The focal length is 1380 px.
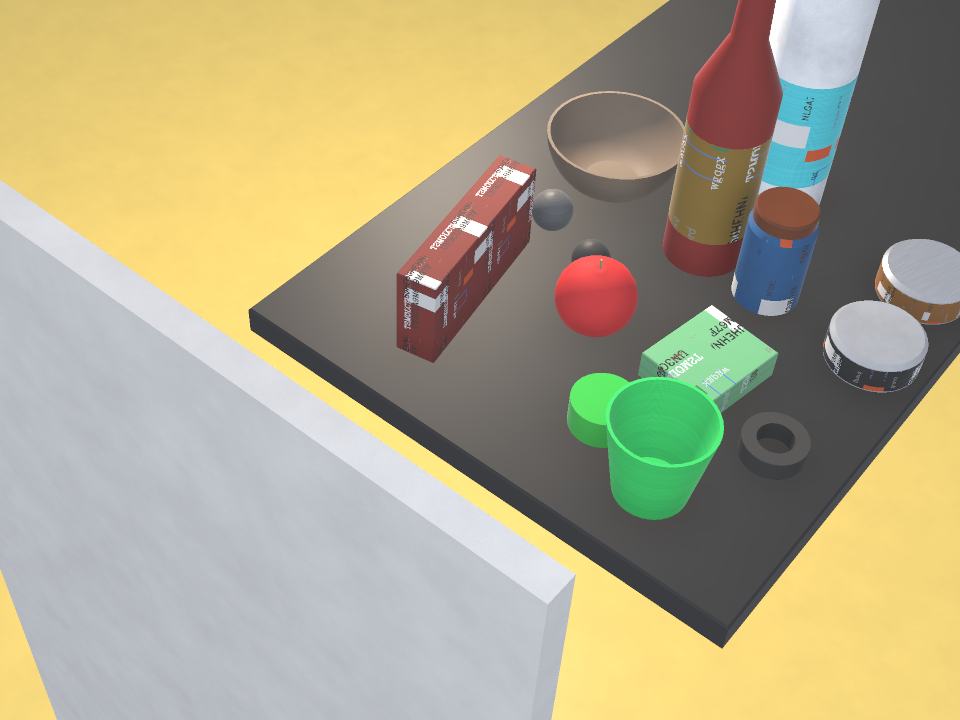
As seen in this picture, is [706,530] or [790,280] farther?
[790,280]

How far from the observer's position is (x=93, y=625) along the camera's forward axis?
1.059 m

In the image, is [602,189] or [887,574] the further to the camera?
[887,574]

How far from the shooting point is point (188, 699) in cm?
100.5

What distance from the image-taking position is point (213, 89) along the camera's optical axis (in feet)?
8.607

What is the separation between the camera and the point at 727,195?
1.207m

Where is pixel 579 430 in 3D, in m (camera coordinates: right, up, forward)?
(0.082, -0.058, 1.131)

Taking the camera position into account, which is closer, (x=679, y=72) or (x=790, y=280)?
(x=790, y=280)

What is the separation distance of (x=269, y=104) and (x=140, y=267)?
1.588 ft

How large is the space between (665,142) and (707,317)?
0.241 m

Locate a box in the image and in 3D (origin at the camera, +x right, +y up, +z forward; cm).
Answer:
(711, 357), at (19.7, 0.2, 117.0)

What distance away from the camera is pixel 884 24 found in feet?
5.180

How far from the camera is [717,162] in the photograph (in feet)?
3.881

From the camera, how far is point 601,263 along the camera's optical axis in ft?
3.862

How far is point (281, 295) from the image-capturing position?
1239mm

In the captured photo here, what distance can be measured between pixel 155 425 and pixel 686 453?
19.44 inches

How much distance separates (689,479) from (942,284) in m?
0.359

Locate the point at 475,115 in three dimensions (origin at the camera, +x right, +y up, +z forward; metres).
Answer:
(-0.009, 0.463, 2.605)
